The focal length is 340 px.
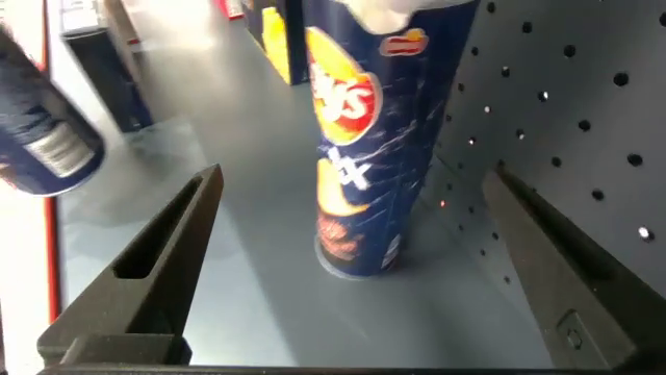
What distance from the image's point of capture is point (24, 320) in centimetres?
22.8

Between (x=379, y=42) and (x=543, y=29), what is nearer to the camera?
(x=379, y=42)

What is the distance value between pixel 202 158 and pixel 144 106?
0.09 metres

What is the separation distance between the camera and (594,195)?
0.507 ft

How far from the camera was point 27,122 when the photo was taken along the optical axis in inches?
7.74

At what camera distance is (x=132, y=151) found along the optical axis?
33.5 cm

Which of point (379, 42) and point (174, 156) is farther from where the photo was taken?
point (174, 156)

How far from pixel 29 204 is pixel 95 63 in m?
0.13

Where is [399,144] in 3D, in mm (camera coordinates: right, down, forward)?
(29, -19, 152)

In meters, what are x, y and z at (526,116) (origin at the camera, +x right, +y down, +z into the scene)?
(0.099, -0.037, 0.174)

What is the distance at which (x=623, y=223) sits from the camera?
5.67 inches

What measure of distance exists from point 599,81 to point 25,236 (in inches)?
15.11

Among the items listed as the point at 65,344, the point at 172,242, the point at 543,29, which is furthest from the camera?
the point at 543,29

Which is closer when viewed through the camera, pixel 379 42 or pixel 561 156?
pixel 379 42

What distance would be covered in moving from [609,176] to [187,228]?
164 millimetres

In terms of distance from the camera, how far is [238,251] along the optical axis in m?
0.27

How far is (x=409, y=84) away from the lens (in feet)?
0.42

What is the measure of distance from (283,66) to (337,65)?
28.9 centimetres

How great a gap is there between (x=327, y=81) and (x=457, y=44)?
51mm

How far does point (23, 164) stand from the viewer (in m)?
0.21

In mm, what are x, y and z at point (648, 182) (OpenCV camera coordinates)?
(122, -2, 131)

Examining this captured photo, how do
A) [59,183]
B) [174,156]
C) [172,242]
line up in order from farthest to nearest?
[174,156], [59,183], [172,242]

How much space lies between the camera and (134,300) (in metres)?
0.07
